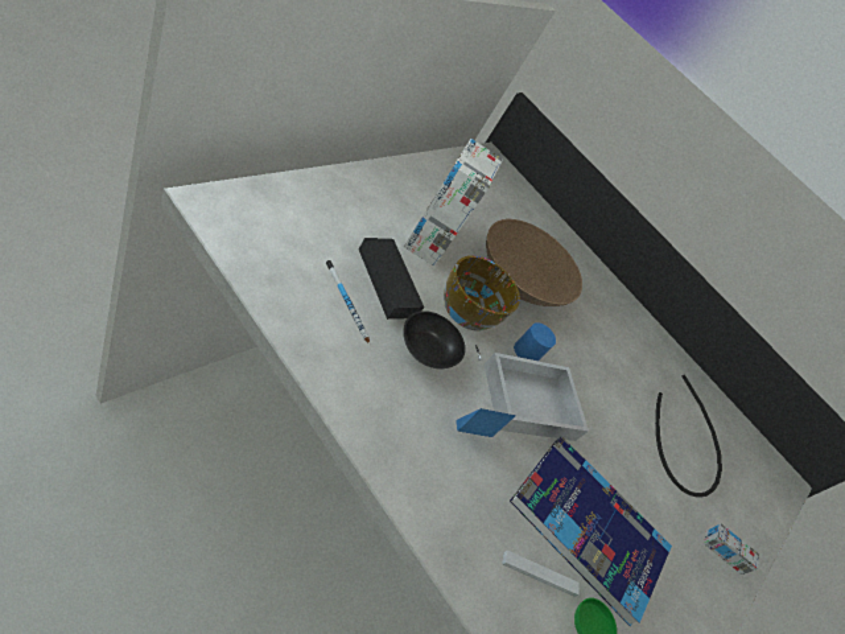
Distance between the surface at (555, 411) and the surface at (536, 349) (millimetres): 89 mm
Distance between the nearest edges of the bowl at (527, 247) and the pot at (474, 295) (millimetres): 6 mm
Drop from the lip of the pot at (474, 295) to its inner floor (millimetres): 53 mm
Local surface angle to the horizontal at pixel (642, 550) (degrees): 0°
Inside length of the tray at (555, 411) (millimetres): 114 mm
